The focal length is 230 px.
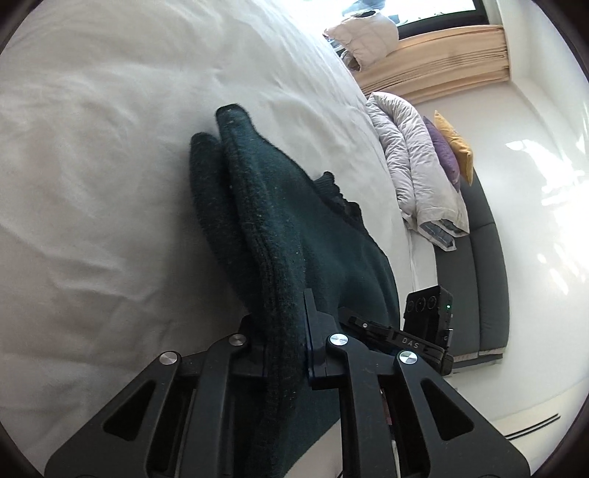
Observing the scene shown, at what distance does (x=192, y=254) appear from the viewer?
0.125m

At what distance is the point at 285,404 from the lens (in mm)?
72

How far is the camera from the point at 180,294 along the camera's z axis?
0.371ft

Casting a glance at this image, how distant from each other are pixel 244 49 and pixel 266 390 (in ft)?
1.149

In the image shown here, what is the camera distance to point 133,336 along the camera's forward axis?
0.274ft

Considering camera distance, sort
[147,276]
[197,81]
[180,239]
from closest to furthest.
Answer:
[147,276] → [180,239] → [197,81]

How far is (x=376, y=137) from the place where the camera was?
41.13 inches

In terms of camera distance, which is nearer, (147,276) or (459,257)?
(147,276)

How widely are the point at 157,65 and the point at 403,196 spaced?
1.133m

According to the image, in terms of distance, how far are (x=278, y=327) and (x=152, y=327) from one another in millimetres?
66

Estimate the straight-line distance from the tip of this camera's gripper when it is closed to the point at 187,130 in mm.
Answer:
132

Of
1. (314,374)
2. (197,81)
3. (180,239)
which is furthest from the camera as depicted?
(197,81)

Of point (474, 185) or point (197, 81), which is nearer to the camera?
point (197, 81)

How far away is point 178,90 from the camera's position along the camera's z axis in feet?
0.444

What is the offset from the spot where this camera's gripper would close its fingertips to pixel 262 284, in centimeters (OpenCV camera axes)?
(-1.1, -1.4, -3.5)

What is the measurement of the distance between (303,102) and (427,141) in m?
0.995

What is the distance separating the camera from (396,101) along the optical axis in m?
1.058

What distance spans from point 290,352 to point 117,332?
0.081m

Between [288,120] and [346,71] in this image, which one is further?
[346,71]

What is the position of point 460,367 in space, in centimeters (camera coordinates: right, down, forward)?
(122.5, 93.7, 104.5)

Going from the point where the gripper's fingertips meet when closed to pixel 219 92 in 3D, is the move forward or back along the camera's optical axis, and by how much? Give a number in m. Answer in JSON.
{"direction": "forward", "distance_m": 0.046}

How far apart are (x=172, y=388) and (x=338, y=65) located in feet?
4.153

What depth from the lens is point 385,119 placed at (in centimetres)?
112.7

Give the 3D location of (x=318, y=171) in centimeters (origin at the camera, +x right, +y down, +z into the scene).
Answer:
(4.5, -9.3, 31.7)

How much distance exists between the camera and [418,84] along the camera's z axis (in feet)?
5.378

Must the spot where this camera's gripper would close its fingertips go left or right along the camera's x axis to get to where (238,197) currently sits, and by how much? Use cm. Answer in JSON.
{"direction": "left", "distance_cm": 2.5}

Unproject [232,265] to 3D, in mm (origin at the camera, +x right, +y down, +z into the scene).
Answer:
(-25, 14, 101)
